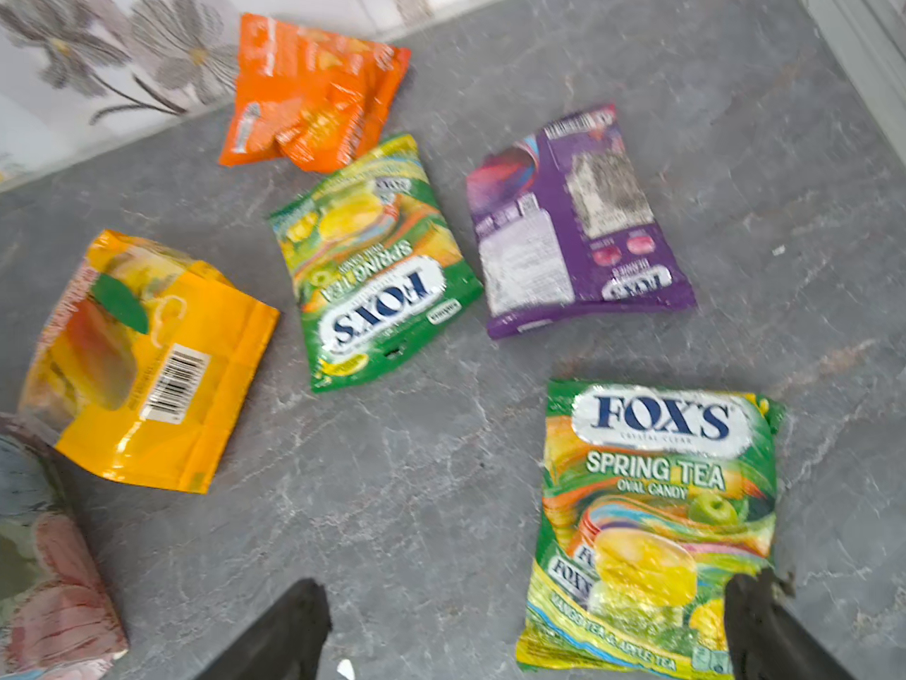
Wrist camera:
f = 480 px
**Question:** Which way must you shift to be aligned with the orange packet at (316, 85): left or right?
**Answer:** left

**Question:** distance left right from fingers to the bag at (152, 341)? [centimeters]
**Answer:** left by 25 centimetres

**Question:** distance gripper fingertips→the green packet at (383, 278)? [centimeters]
**Answer:** 28 centimetres

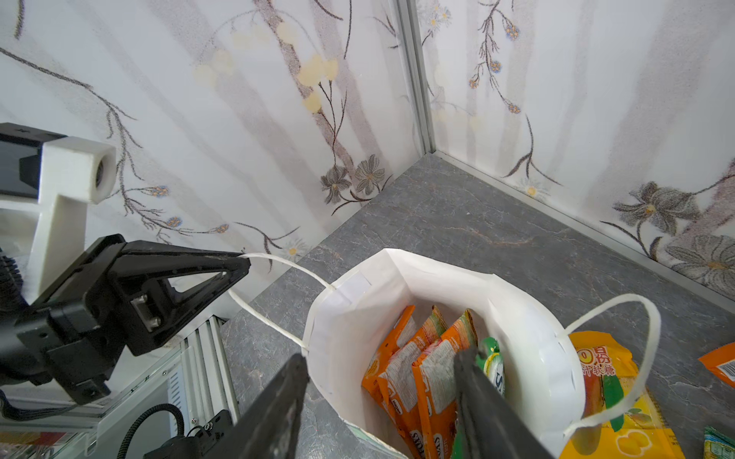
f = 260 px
**Question:** Which way must you shift to be aligned with the orange snack at (404, 329): left or right?
**Answer:** right

**Question:** distance gripper fingertips→the orange packet at (396, 384)? [centimeters]
**Answer:** 24 centimetres

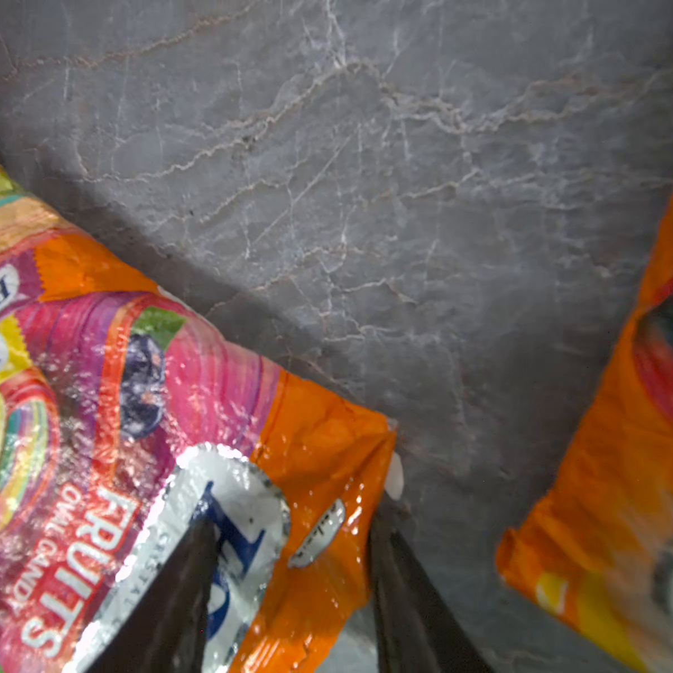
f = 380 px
**Question:** Which way must you shift to be aligned with the bag at (72, 422): left or right?
**Answer:** left

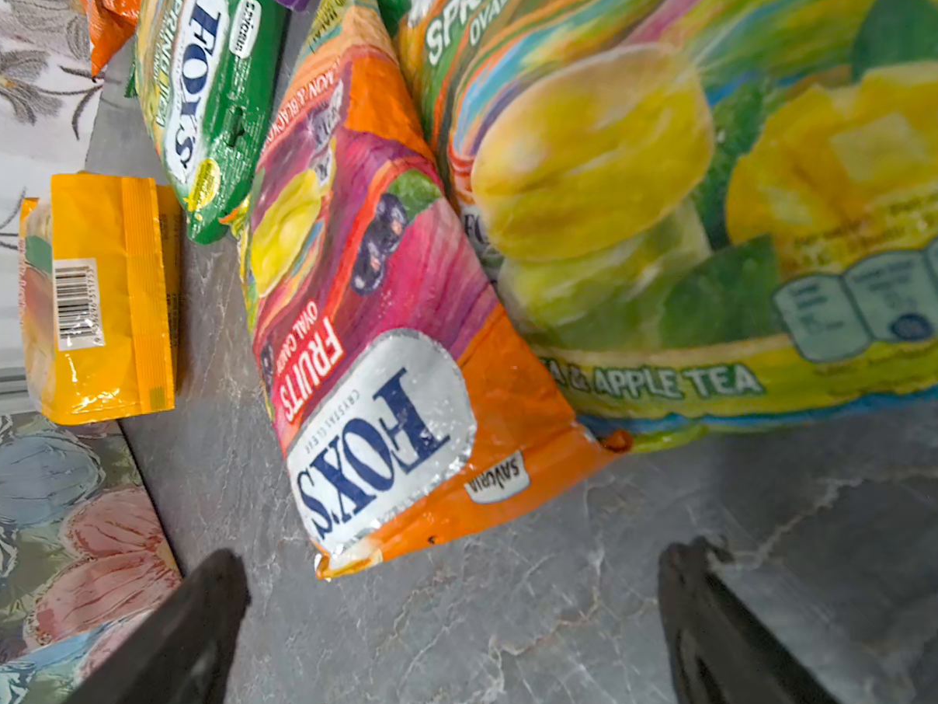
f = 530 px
**Question:** Which way must you shift to be aligned with the bag at (786, 69): left or right?
**Answer:** right

